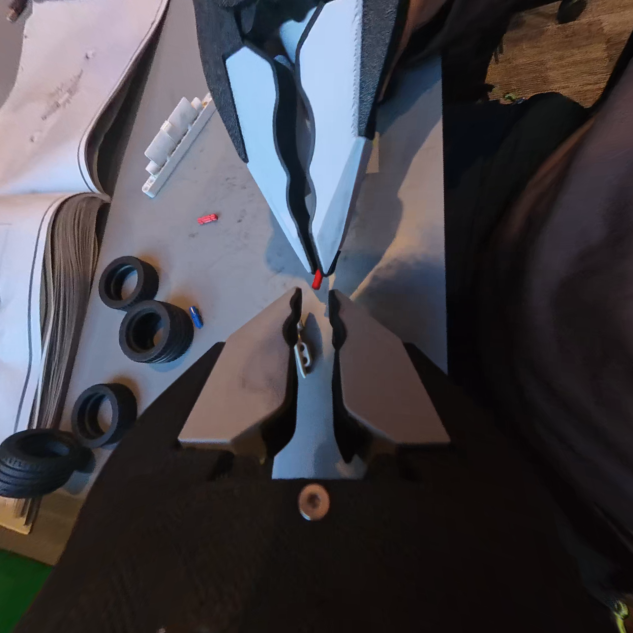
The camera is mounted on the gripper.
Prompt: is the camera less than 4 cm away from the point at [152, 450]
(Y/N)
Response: N

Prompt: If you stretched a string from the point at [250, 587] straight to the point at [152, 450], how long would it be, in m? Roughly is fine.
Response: 0.04 m

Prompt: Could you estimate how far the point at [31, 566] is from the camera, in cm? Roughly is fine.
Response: 18 cm

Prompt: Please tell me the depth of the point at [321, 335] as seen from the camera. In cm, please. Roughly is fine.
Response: 17 cm

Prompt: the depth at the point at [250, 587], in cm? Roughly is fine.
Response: 4 cm

